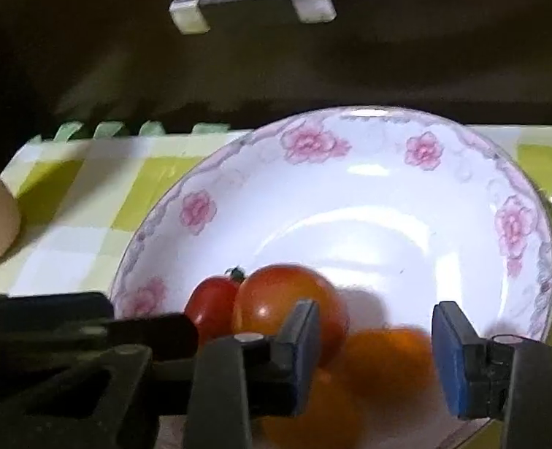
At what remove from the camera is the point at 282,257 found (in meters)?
0.251

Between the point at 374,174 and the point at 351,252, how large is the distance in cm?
4.2

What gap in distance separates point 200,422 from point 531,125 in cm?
24.2

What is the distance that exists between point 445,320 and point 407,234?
0.392ft

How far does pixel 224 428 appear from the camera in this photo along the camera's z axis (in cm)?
7.1

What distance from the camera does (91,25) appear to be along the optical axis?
1.059 feet

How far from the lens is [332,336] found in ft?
0.618

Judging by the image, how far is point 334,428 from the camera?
166 mm

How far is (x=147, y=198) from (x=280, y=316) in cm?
16.1

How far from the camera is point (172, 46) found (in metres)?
0.313

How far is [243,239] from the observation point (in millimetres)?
262

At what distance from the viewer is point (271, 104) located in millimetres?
320

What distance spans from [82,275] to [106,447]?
24.8 centimetres

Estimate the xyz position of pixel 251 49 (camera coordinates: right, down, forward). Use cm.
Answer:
(-1.6, -9.7, 29.5)

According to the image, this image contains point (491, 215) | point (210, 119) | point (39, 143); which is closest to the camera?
point (491, 215)

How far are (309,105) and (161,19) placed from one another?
0.338ft

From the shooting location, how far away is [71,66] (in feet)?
1.180

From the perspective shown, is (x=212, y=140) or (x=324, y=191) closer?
(x=324, y=191)

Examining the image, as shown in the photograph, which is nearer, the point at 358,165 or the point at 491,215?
the point at 491,215

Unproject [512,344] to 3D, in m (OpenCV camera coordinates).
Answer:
(0.044, 0.023, 0.094)

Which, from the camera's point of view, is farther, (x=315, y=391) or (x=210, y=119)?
(x=210, y=119)

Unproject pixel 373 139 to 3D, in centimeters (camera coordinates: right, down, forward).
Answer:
(4.6, -4.1, 25.7)

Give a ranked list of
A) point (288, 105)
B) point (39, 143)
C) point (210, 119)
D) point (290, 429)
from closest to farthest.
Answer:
point (290, 429) → point (288, 105) → point (210, 119) → point (39, 143)
